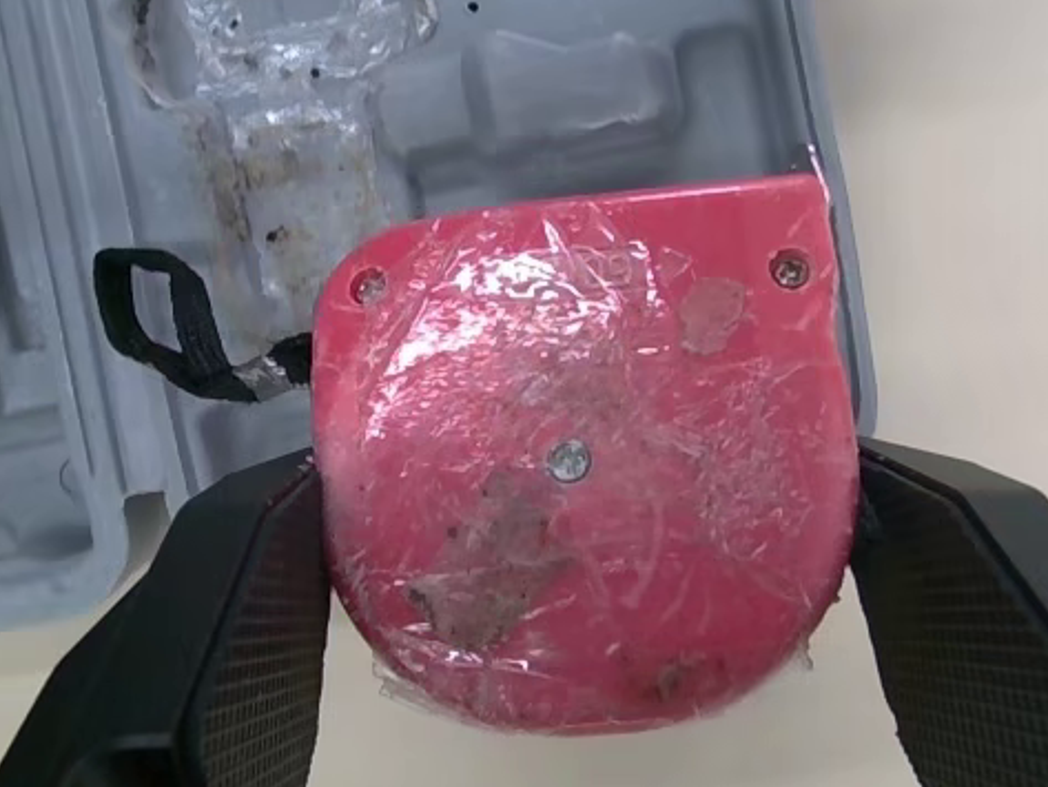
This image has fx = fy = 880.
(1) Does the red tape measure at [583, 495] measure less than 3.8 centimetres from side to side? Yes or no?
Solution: No
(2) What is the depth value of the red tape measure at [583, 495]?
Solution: Approximately 8.9 centimetres
